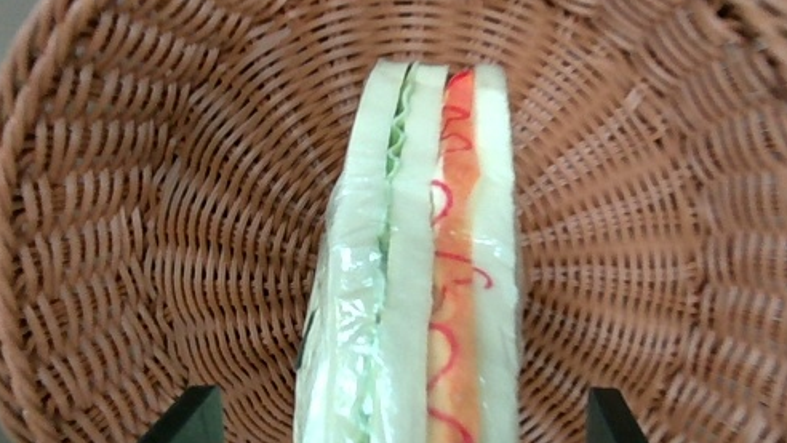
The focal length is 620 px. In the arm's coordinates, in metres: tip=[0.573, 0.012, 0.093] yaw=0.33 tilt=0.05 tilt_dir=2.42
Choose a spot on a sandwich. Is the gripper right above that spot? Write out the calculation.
Sandwich: at (418, 333)
Going straight down, the gripper lands at: (409, 397)
Offset right in the picture ≈ 0.003 m
Offset up in the picture ≈ 0.021 m
Picture right, in the arm's axes = (cos(yaw), sin(yaw)) = (cos(0.33), sin(0.33)) = (0.946, 0.324)
Picture up, in the arm's axes = (-sin(yaw), cos(yaw)) = (-0.324, 0.946)
Move = offset right × picture right + offset up × picture up = 0.003 × (0.946, 0.324) + 0.021 × (-0.324, 0.946) = (-0.004, 0.021) m
New position = tip + move = (0.573, 0.012) + (-0.004, 0.021) = (0.569, 0.033) m
Distance to move = √((-0.004)² + 0.021²) = 0.021 m
Lined up (within 0.02 m)? 0.021 ≥ 0.02, so no
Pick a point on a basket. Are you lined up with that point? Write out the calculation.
Basket: at (130, 128)
Going straight down, the gripper lands at: (409, 397)
Offset right in the picture ≈ -0.106 m
Offset up in the picture ≈ 0.071 m
Picture right, in the arm's axes = (cos(yaw), sin(yaw)) = (cos(0.33), sin(0.33)) = (0.946, 0.324)
Picture up, in the arm's axes = (-sin(yaw), cos(yaw)) = (-0.324, 0.946)
Move = offset right × picture right + offset up × picture up = -0.106 × (0.946, 0.324) + 0.071 × (-0.324, 0.946) = (-0.123, 0.033) m
New position = tip + move = (0.573, 0.012) + (-0.123, 0.033) = (0.450, 0.045) m
Distance to move = √((-0.123)² + 0.033²) = 0.127 m
Lined up (within 0.02 m)? 0.127 ≥ 0.02, so no
